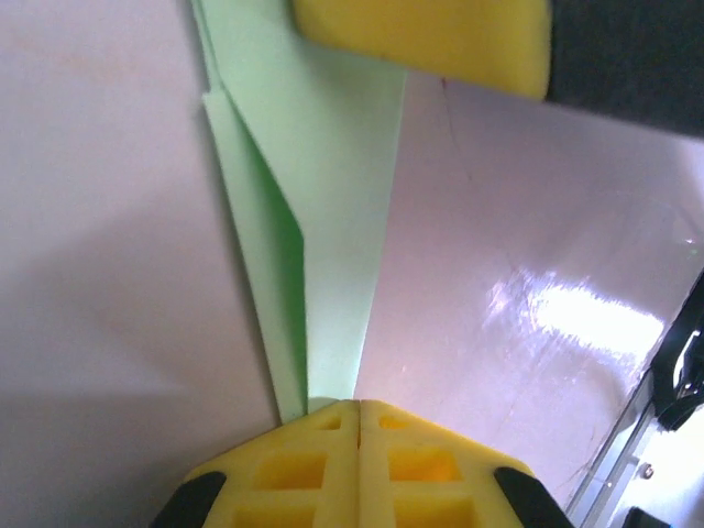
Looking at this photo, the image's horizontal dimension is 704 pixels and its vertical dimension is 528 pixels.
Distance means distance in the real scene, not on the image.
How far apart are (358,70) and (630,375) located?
220 mm

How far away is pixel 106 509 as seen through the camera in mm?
65

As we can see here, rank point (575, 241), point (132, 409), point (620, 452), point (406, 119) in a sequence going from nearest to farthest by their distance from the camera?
point (132, 409)
point (406, 119)
point (575, 241)
point (620, 452)

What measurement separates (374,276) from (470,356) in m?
0.047

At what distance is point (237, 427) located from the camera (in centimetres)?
7.6

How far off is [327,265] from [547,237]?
0.084 metres

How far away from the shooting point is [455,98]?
9.5 centimetres

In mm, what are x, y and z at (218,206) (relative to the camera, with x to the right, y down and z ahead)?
(-21, -9, 66)

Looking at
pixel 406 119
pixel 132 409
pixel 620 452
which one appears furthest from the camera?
pixel 620 452

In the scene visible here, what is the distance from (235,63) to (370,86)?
26mm

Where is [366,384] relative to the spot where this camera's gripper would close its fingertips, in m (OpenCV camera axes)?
(0.002, -0.008, 0.002)

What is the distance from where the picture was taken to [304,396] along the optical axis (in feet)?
0.274

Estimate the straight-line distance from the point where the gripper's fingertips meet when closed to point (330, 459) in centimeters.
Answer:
2.6

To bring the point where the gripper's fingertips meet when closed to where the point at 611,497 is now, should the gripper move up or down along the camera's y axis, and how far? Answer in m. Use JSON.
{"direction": "down", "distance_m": 0.093}

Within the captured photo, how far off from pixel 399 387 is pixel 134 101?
8.0 centimetres

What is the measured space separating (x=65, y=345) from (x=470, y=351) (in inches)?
3.74

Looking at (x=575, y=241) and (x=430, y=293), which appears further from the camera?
(x=575, y=241)

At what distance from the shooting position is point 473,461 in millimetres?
66

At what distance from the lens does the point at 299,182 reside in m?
0.073

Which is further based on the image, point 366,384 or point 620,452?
point 620,452

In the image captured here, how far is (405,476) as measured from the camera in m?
0.073

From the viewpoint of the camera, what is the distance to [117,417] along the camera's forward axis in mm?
63

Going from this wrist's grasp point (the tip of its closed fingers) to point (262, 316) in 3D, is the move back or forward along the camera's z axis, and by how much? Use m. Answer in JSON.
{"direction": "back", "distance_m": 0.019}

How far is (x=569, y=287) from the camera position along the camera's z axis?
15.1cm

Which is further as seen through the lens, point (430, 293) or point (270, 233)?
point (430, 293)

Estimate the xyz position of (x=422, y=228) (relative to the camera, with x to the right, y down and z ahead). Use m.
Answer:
(0.016, -0.008, 0.097)

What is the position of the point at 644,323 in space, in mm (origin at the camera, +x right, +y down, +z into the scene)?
(146, 30, 214)
